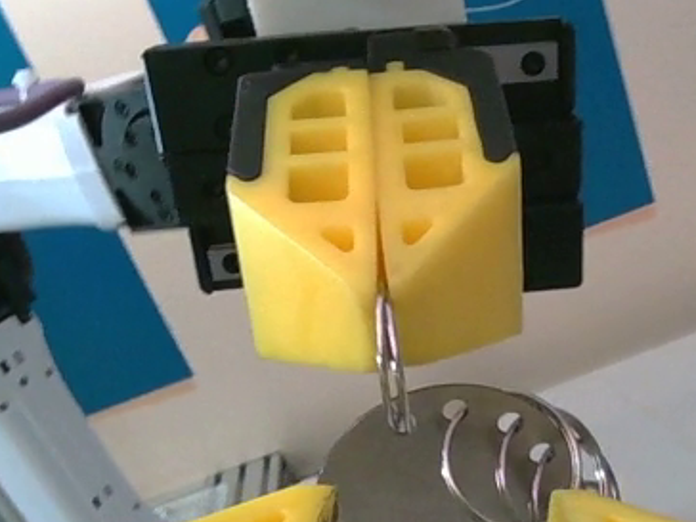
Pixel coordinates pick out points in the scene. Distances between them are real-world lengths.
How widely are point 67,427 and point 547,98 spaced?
0.401 m

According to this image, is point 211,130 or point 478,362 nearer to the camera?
point 211,130

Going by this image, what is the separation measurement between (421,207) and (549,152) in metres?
0.073

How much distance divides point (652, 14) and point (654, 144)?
13.4 centimetres

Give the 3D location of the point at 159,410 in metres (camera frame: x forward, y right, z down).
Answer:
(0.854, -0.204, 0.163)

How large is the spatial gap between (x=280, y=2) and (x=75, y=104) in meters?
0.152

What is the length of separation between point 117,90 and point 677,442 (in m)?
0.552

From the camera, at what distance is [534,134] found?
0.179 m

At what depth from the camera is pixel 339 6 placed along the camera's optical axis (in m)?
0.184

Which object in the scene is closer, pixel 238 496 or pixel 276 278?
pixel 276 278

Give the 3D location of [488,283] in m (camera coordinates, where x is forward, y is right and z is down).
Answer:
(0.123, 0.024, 0.004)

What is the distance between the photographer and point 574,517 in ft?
0.259

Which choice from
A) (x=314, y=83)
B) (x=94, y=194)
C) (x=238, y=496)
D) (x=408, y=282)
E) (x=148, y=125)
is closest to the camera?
(x=408, y=282)

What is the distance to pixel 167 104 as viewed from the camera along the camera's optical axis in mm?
175

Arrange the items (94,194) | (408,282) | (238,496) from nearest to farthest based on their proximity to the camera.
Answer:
(408,282), (94,194), (238,496)

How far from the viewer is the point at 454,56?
153mm

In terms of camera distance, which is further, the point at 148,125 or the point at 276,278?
the point at 148,125

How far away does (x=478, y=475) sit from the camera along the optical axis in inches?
5.00

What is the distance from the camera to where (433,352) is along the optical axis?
0.117m

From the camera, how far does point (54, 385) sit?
1.576 feet

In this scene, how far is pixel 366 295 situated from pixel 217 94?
0.279ft

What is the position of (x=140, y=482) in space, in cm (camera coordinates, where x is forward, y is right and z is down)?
(88.4, -23.2, 25.1)

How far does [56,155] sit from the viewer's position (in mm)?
322
